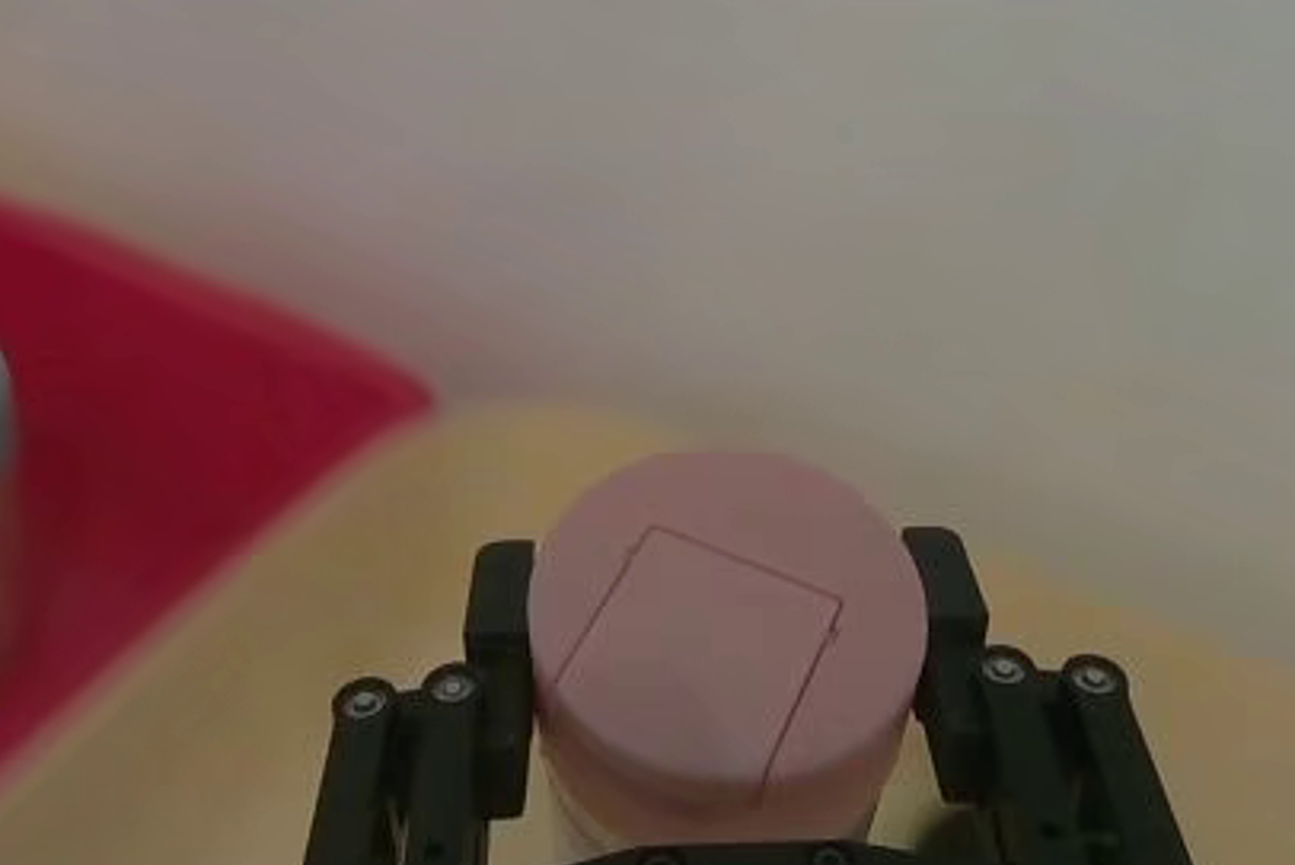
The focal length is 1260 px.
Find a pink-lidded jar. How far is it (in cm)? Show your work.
Pixel: (709, 636)
Edges: (534, 654), (926, 639)
Size in pixels = √((926 − 534)² + (654 − 639)²) = 392 px
Real size ≈ 4.6 cm
Depth = focal length × real size / size in pixels = 1260 × 4.6 / 392 = 14.8 cm
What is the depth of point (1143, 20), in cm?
28.8
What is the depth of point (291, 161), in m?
0.405
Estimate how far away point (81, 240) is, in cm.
37.0
